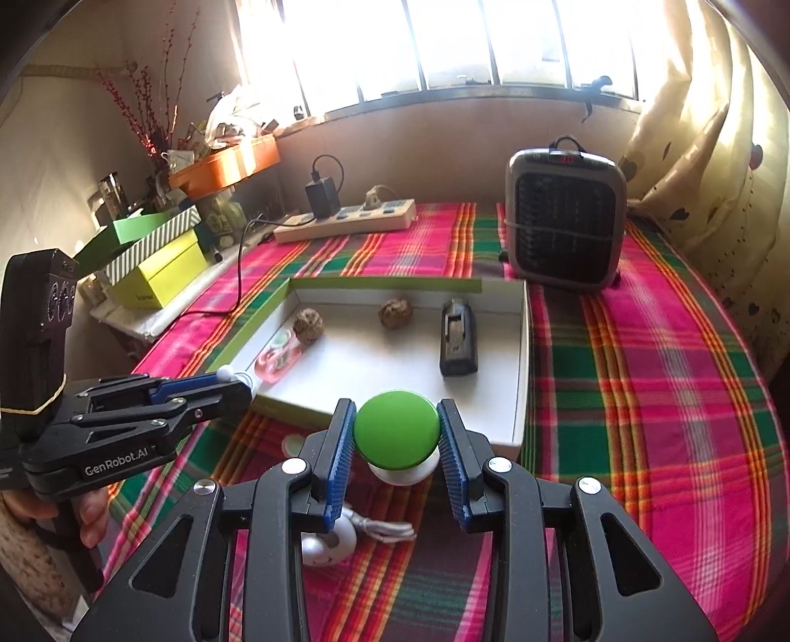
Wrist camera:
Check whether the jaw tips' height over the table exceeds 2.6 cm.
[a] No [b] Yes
[b]
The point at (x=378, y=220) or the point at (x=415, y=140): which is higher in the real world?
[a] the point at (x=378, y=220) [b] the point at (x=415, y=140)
[b]
